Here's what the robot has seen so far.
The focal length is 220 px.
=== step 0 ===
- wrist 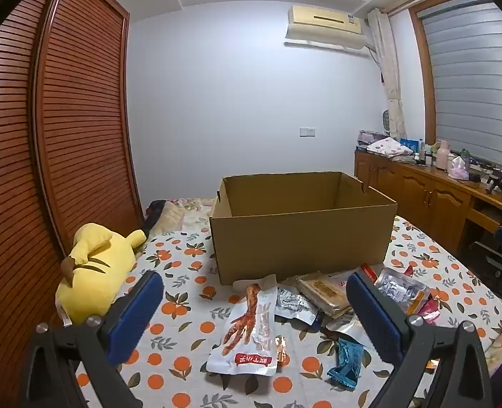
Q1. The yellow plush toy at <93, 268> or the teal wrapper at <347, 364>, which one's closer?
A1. The teal wrapper.

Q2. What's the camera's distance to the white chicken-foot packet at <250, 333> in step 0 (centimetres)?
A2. 21.9cm.

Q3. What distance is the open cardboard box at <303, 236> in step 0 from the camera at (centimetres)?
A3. 31.7cm.

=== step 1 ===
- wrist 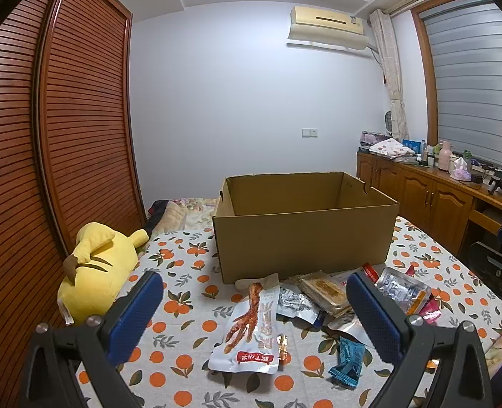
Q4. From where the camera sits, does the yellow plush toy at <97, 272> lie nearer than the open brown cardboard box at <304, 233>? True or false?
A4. False.

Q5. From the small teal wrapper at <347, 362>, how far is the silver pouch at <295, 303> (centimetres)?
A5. 11.3cm.

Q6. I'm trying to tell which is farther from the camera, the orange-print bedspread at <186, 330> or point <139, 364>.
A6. The orange-print bedspread at <186, 330>.

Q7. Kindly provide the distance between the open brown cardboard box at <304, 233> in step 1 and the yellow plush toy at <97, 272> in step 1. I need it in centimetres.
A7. 50.7cm.

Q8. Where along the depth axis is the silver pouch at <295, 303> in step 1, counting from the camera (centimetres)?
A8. 27.5cm.

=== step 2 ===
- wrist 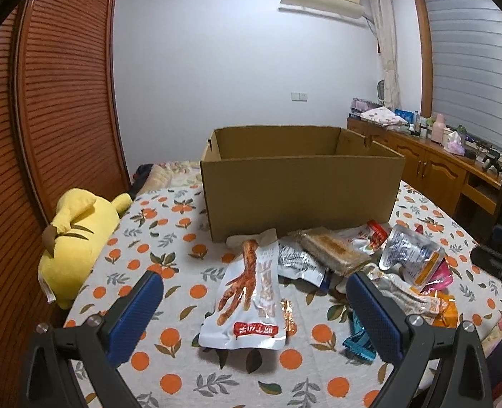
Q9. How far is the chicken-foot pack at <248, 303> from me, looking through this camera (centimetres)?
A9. 19.0cm.

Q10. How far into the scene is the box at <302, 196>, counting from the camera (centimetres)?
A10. 28.9cm.

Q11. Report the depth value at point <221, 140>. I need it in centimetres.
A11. 47.0cm.

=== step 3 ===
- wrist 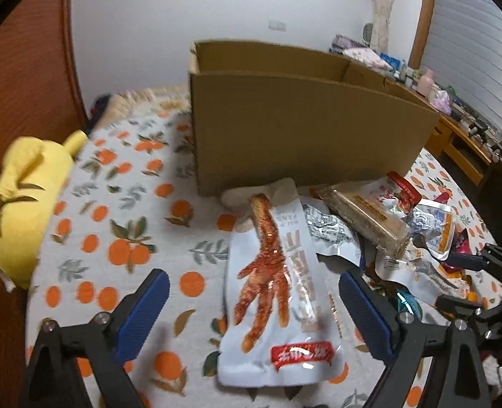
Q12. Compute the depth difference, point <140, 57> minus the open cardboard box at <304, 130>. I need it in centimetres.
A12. 125.2cm.

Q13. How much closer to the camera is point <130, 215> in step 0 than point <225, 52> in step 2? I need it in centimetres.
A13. 54.2cm.

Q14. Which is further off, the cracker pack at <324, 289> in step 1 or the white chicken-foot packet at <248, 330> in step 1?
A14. The cracker pack.

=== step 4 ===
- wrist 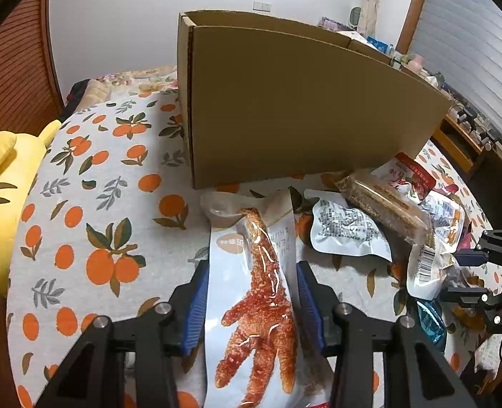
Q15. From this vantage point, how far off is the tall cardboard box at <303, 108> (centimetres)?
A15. 13.6cm.

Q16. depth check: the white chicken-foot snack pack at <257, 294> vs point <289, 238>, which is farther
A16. Point <289, 238>.

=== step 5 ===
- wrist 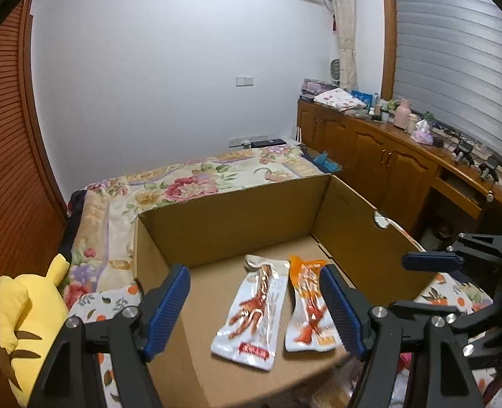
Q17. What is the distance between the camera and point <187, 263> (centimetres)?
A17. 33.1cm.

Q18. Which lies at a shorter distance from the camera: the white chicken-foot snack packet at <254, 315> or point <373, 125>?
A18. The white chicken-foot snack packet at <254, 315>.

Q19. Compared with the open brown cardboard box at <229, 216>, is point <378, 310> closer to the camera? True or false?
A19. True.

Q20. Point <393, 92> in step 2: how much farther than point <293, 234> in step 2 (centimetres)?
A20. 134.9cm.

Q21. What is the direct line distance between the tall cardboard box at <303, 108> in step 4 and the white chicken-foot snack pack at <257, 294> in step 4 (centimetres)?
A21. 12.0cm.

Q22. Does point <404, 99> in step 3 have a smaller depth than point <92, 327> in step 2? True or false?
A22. False.

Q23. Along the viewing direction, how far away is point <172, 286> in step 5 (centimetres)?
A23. 9.3cm.

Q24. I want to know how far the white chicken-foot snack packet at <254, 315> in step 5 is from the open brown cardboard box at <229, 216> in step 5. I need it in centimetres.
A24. 14.4cm.

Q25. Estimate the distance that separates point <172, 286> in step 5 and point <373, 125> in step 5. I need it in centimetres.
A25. 171.0cm.

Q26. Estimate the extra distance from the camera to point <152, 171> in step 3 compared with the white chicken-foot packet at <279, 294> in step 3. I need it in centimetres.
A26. 10.8cm.

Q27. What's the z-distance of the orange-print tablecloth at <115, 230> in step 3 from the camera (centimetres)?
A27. 18.0cm.

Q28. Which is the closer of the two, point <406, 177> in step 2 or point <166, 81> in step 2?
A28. Point <406, 177> in step 2.

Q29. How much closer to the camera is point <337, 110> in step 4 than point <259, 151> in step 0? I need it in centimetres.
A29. 206.8cm.

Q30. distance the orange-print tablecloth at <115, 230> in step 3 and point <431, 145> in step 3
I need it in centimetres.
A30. 158.7cm.

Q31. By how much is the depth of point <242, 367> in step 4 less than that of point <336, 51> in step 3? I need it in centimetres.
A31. 158.2cm.

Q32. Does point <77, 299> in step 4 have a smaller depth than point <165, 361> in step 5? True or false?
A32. True.

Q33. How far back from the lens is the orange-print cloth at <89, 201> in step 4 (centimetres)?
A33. 15.2cm.

